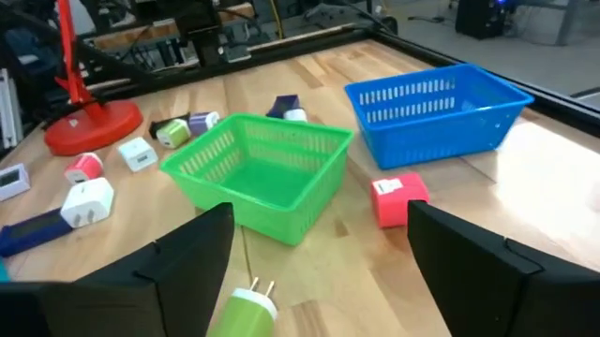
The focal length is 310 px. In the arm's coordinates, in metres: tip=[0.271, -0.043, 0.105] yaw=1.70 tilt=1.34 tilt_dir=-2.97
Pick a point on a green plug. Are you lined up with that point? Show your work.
Green plug: at (242, 309)
Where the gripper would land if lowered straight down: below the picture
Gap right in the picture ≈ -0.063 m
Gap up in the picture ≈ 0.024 m
Picture right, in the arm's axes = (cos(yaw), sin(yaw)) = (cos(1.70), sin(1.70)) = (-0.129, 0.992)
Picture up, in the arm's axes = (-sin(yaw), cos(yaw)) = (-0.992, -0.129)
Move = gap right * picture right + gap up * picture up = -0.063 * (-0.129, 0.992) + 0.024 * (-0.992, -0.129) = (-0.016, -0.066) m
Target = tip + move = (0.271, -0.043) + (-0.016, -0.066) = (0.255, -0.109) m
Length of the move = sqrt((-0.016)^2 + (-0.066)^2) = 0.068 m
Lined up (within 0.02 m)? 0.068 >= 0.02, so no
